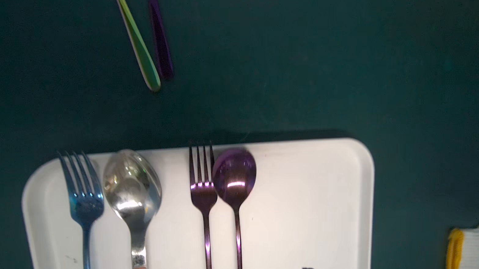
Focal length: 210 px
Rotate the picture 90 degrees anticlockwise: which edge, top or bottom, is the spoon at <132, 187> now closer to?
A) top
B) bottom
B)
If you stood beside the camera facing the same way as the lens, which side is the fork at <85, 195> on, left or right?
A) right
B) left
B)
